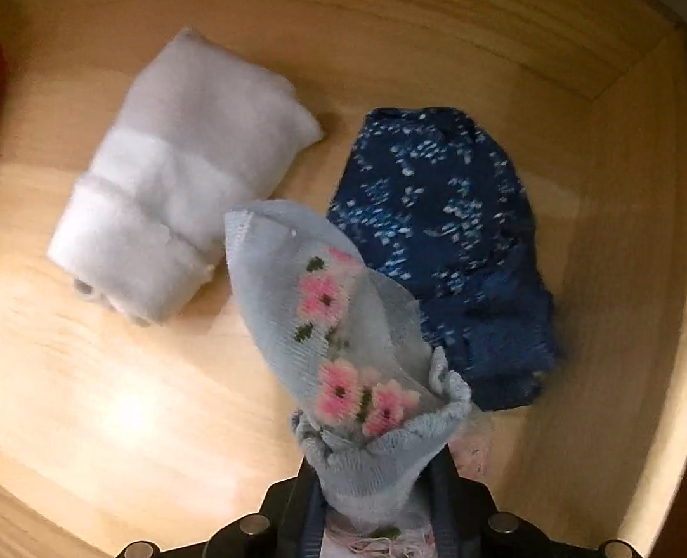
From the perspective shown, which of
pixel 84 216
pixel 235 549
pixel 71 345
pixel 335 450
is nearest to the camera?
pixel 235 549

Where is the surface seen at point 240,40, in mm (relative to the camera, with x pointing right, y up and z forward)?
(-57, 131, 177)

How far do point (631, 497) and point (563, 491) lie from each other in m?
0.036

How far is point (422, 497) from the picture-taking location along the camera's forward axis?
3.55 inches

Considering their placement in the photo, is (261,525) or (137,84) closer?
(261,525)

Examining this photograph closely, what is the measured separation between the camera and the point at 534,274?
130mm

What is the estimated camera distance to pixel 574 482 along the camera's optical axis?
0.353 feet

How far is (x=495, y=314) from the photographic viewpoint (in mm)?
123

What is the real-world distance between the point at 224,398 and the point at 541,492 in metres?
0.138

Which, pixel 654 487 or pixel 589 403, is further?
pixel 589 403

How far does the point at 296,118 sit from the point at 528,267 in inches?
4.14

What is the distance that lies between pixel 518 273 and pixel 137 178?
0.136 meters

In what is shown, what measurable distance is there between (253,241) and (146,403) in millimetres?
108

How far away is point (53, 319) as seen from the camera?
159 millimetres

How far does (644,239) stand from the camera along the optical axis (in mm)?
118

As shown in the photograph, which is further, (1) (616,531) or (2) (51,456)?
(2) (51,456)

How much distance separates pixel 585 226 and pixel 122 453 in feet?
0.805

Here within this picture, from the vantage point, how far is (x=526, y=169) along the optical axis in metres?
0.173

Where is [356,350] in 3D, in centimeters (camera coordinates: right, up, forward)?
(0.3, -1.7, 9.3)

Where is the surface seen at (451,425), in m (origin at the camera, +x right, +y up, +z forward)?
(0.027, -0.036, 0.089)

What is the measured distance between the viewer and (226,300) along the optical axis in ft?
0.529

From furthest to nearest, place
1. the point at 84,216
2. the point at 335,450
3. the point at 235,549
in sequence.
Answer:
the point at 84,216 > the point at 335,450 > the point at 235,549

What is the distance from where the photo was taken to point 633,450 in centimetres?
8.7
